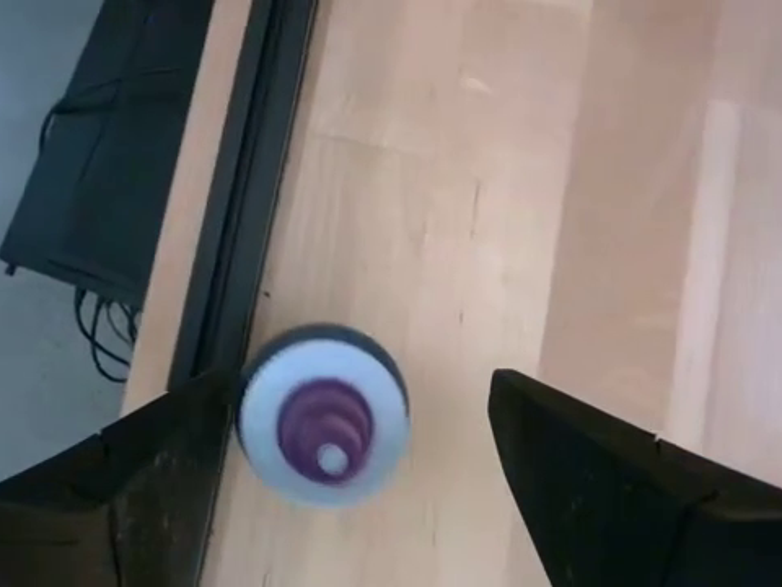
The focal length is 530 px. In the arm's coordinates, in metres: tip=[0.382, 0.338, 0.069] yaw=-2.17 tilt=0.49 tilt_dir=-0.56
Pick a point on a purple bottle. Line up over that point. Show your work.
Purple bottle: at (325, 428)
Spot straight below the gripper: (364, 390)
Offset right in the picture ≈ -0.008 m
Offset up in the picture ≈ -0.004 m
Picture right, in the arm's axes = (cos(yaw), sin(yaw)) = (cos(-2.17), sin(-2.17)) = (-0.564, -0.826)
Picture up, in the arm's axes = (-sin(yaw), cos(yaw)) = (0.826, -0.564)
Move = offset right · picture right + offset up · picture up = -0.008 · (-0.564, -0.826) + (-0.004) · (0.826, -0.564) = (0.001, 0.009) m
Goal = tip + move = (0.382, 0.338) + (0.001, 0.009) = (0.383, 0.347) m
Distance to move = √(0.001² + 0.009²) = 0.009 m
Lined up before moving (within 0.02 m)? 0.009 < 0.02, so yes
